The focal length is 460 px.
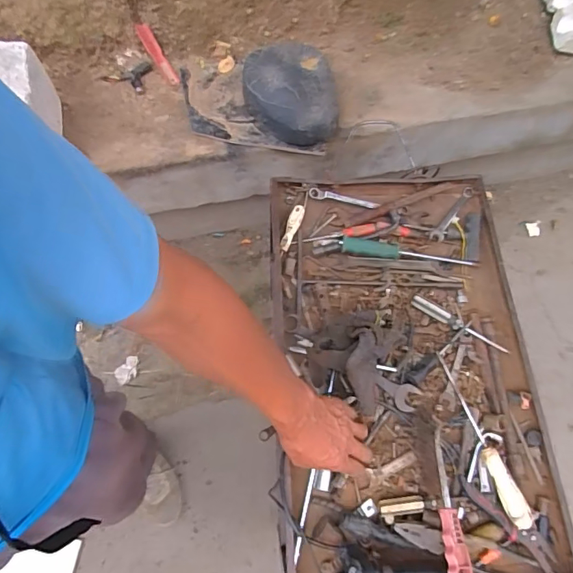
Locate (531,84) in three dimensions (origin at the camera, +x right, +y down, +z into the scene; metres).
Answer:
(0.722, -0.595, 1.276)

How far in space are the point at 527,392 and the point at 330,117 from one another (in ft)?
2.461

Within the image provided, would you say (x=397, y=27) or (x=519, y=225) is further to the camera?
(x=519, y=225)

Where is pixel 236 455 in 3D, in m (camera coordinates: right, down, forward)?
(-0.133, 0.464, 1.330)

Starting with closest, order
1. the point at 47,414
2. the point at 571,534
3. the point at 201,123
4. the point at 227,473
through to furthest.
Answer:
the point at 47,414 < the point at 571,534 < the point at 201,123 < the point at 227,473

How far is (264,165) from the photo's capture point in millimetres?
1231

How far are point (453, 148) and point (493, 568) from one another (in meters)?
1.095

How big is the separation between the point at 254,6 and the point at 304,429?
1244 millimetres

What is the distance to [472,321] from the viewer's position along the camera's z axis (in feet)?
2.480

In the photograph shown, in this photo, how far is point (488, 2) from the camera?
1390mm

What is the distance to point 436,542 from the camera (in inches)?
25.15

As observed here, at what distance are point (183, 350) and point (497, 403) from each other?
533 mm

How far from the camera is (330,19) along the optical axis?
1332 millimetres

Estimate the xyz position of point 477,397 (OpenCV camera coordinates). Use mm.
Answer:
(304, 175, 729)

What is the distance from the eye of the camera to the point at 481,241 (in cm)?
81.5

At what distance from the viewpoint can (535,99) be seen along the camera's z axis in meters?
1.247

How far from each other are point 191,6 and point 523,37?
1019 mm

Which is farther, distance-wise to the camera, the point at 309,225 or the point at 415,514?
the point at 309,225

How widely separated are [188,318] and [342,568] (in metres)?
0.451

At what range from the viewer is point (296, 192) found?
2.757ft

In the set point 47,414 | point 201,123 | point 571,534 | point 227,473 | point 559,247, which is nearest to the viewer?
point 47,414

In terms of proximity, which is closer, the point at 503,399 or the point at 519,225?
the point at 503,399

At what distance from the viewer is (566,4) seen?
1327 mm
